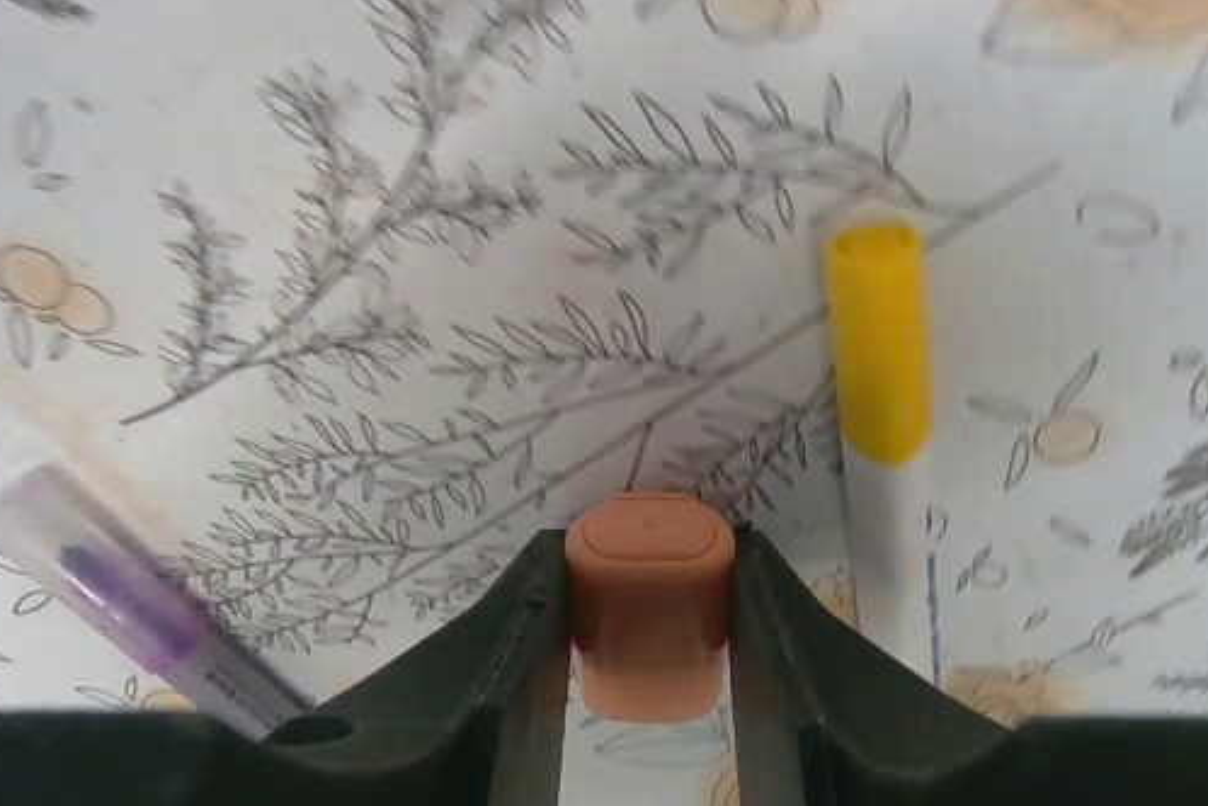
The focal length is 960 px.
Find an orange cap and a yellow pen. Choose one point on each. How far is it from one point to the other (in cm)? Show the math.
Orange cap: at (648, 557), depth ≈ 12.8 cm
Yellow pen: at (874, 263), depth ≈ 11.7 cm
Offset in the image plane ≈ 4.7 cm
Depth offset = 12.8 - 11.7 = 1.1 cm
Total distance = √(offset in the image plane² + depth offset²) = √(4.7² + 1.1²) = 4.8 cm
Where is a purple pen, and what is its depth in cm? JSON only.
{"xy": [44, 520], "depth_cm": 15.0}
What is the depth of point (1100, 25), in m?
0.11
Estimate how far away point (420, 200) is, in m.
0.12
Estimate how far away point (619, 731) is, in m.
0.18
